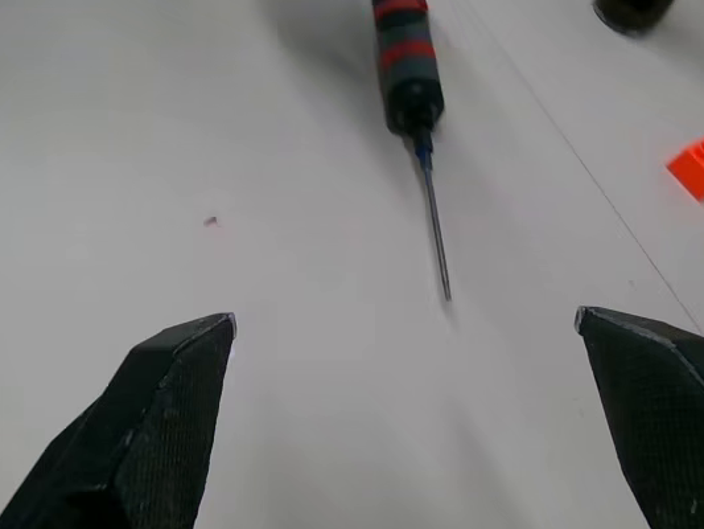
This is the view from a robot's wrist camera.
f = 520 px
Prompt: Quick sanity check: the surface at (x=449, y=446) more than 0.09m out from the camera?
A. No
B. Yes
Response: B.

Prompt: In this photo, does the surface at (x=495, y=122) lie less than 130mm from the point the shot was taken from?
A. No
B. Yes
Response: A.

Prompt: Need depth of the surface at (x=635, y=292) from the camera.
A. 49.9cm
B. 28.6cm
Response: B.

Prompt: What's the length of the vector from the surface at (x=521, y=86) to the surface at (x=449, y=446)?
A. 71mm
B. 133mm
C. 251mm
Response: C.

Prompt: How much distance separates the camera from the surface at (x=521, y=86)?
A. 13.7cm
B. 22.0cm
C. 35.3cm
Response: C.

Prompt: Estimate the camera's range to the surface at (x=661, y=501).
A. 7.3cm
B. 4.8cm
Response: A.

